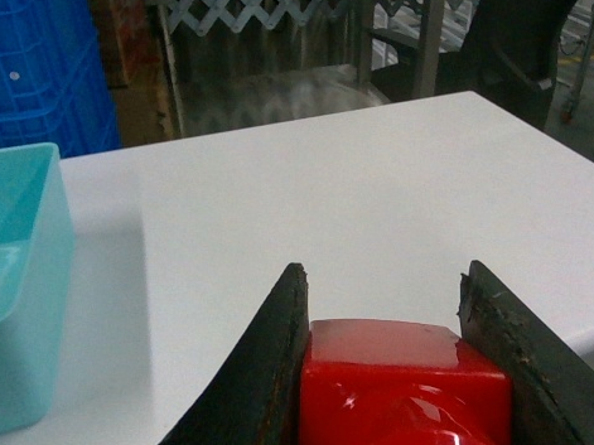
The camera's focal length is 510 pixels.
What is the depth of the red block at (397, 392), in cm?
7.7
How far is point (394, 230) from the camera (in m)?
0.55
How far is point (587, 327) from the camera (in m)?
0.44
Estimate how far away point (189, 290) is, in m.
0.46
